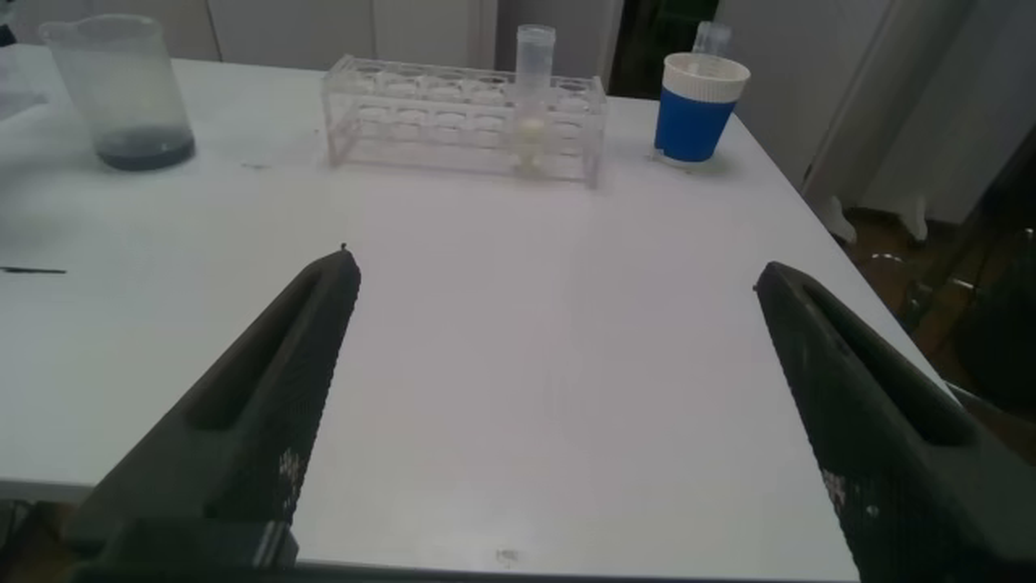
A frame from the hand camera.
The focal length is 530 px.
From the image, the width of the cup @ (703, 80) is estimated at 6.2 centimeters.
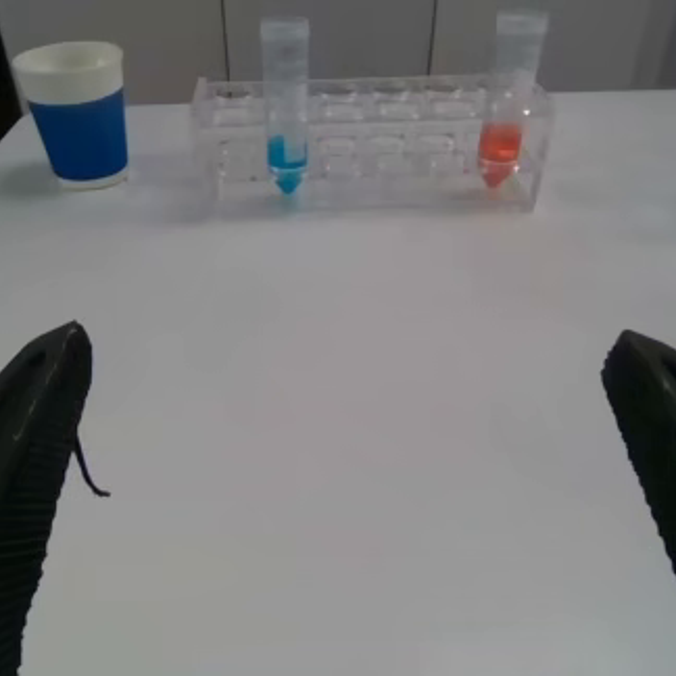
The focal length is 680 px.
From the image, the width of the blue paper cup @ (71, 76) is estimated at 6.4 centimeters.
